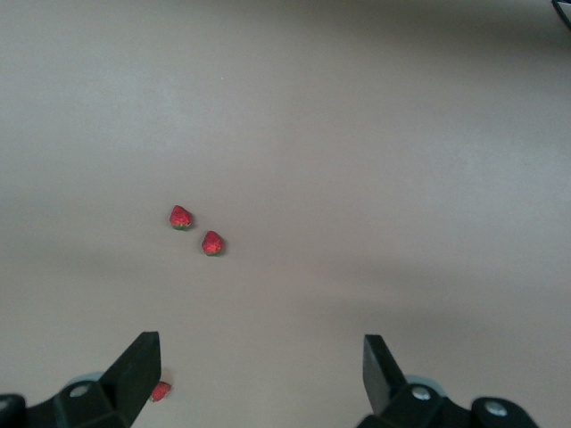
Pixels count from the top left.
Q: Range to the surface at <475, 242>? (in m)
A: It's about 0.563 m away.
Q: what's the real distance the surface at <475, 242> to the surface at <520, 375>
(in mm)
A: About 256 mm, straight-line.
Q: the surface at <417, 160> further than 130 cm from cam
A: No.
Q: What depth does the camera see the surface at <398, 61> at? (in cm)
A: Looks like 52.5 cm.
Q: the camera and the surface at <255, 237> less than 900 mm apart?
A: Yes.
